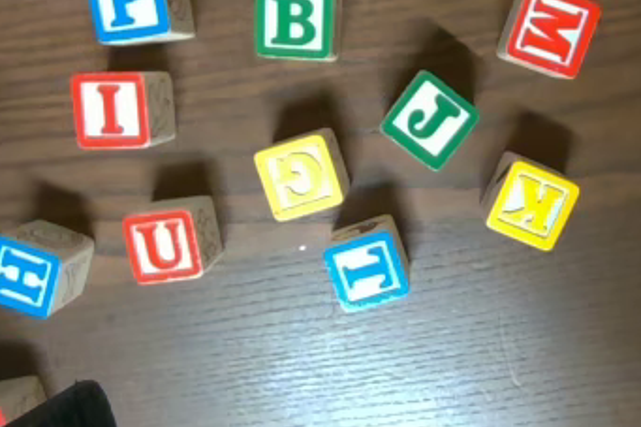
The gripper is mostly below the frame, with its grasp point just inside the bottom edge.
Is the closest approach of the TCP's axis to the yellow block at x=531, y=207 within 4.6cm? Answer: no
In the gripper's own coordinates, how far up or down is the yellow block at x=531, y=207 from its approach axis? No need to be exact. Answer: down 0.04m
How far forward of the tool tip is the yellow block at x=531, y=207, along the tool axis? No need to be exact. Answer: roughly 0.15m
